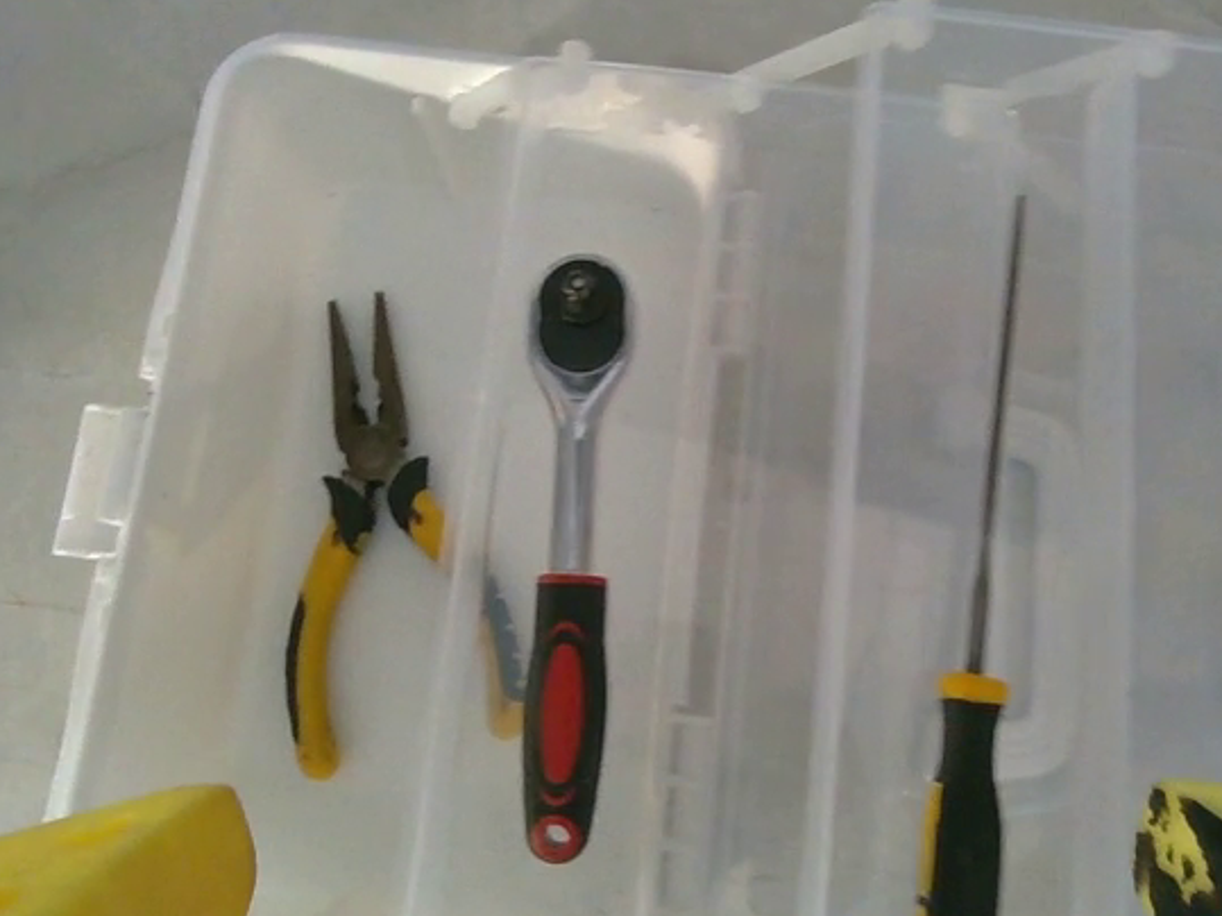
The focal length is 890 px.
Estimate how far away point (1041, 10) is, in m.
0.35
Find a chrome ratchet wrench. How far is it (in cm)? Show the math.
Pixel: (581, 309)
Endpoints: (570, 860), (580, 257)
Size in the image = √((580 − 570)² + (860 − 257)²) = 603 px
Actual size ≈ 14.9 cm
Depth = focal length × actual size / size in the image = 890 × 14.9 / 603 = 22.0 cm
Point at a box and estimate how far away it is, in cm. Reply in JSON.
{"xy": [803, 232], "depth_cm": 33.0}
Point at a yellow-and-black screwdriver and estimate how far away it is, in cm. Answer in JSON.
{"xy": [957, 887], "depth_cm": 17.2}
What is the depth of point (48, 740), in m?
0.29
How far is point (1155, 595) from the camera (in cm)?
31.0
